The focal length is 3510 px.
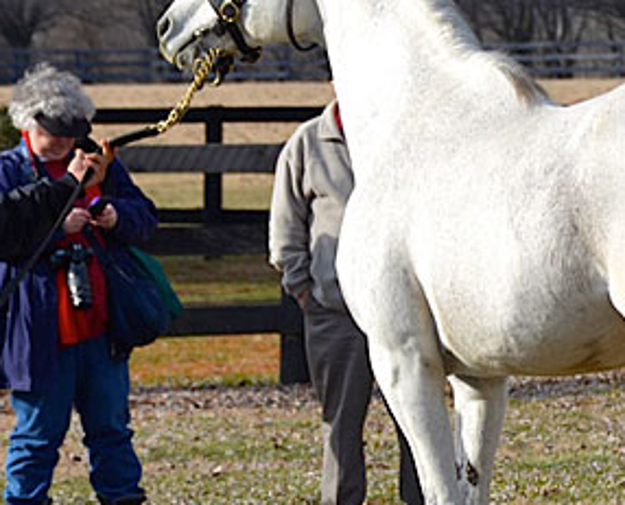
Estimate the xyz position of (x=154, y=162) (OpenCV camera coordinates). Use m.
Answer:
(-1.25, -0.71, 27.90)

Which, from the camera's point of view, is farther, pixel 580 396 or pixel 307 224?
pixel 580 396

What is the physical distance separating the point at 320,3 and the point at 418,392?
1751 millimetres

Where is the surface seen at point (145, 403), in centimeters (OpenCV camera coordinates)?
(-123, 111, 2599)

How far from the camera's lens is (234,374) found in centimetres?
3001

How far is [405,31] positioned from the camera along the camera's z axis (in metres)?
11.1

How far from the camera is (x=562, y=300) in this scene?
9.59m

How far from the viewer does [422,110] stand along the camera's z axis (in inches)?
423

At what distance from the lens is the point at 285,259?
1525cm

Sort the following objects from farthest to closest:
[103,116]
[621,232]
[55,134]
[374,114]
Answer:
[103,116], [55,134], [374,114], [621,232]

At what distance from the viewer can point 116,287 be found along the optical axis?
594 inches

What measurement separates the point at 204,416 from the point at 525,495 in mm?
6919

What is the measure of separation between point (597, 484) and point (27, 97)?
4.72m

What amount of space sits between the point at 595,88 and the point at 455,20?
54385 millimetres

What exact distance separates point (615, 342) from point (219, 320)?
1691 cm

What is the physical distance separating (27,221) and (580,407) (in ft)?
39.8

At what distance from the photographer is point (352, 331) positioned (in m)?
15.6

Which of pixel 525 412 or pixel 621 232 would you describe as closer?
pixel 621 232

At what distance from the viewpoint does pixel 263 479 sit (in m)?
19.2

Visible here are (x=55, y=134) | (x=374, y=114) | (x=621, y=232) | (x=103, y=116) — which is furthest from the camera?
(x=103, y=116)

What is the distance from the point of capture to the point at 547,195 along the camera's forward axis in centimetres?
959

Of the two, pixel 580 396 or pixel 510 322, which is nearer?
pixel 510 322

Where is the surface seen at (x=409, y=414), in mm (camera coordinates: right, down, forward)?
(292, 485, 10524)
